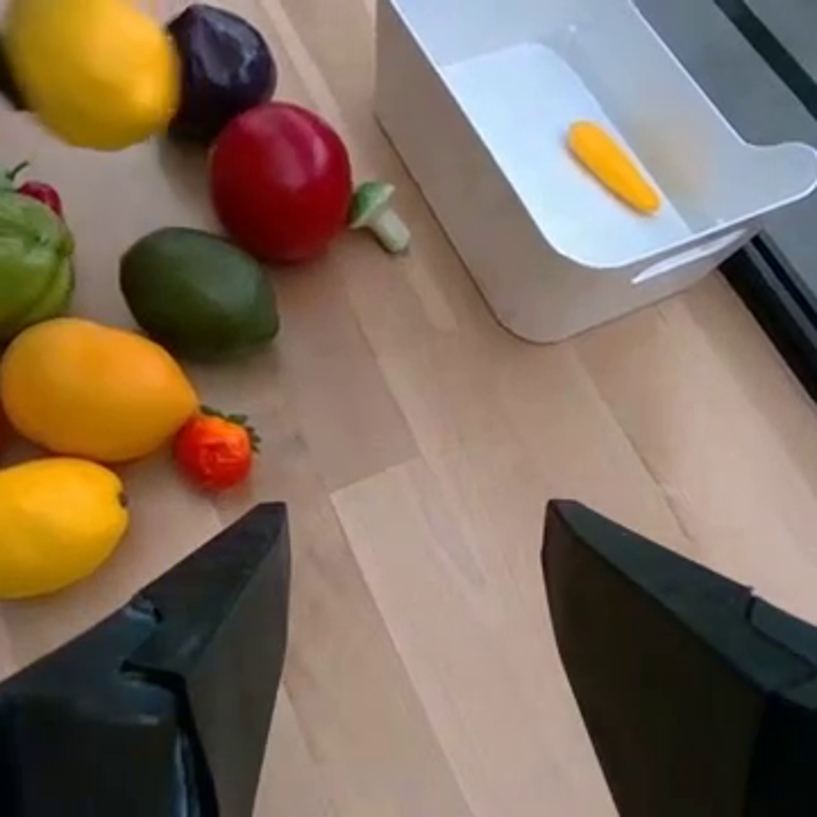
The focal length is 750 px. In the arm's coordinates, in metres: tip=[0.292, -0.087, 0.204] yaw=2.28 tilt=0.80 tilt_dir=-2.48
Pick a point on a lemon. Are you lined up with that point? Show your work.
Lemon: pixel (35, 525)
Where the gripper would land, going straight down: (347, 677)
Offset right in the picture: about -0.115 m
Offset up in the picture: about 0.046 m
Picture right, in the arm's axes = (cos(yaw), sin(yaw)) = (cos(2.28), sin(2.28)) = (-0.651, 0.759)
Picture up, in the arm's axes = (-sin(yaw), cos(yaw)) = (-0.759, -0.651)
Move = offset right * picture right + offset up * picture up = -0.115 * (-0.651, 0.759) + 0.046 * (-0.759, -0.651) = (0.040, -0.117) m
Target = tip + move = (0.292, -0.087) + (0.040, -0.117) = (0.332, -0.204) m
Length of the move = sqrt(0.040^2 + (-0.117)^2) = 0.124 m
Lined up (within 0.02 m)? 0.124 >= 0.02, so no
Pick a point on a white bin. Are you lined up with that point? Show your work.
White bin: pixel (498, 69)
Where the gripper would land, going straight down: (347, 677)
Offset right in the picture: about 0.085 m
Offset up in the picture: about 0.334 m
Picture right, in the arm's axes = (cos(yaw), sin(yaw)) = (cos(2.28), sin(2.28)) = (-0.651, 0.759)
Picture up, in the arm's axes = (-sin(yaw), cos(yaw)) = (-0.759, -0.651)
Move = offset right * picture right + offset up * picture up = 0.085 * (-0.651, 0.759) + 0.334 * (-0.759, -0.651) = (-0.309, -0.153) m
Target = tip + move = (0.292, -0.087) + (-0.309, -0.153) = (-0.017, -0.240) m
Length of the move = sqrt((-0.309)^2 + (-0.153)^2) = 0.345 m
Lined up (within 0.02 m)? 0.345 >= 0.02, so no
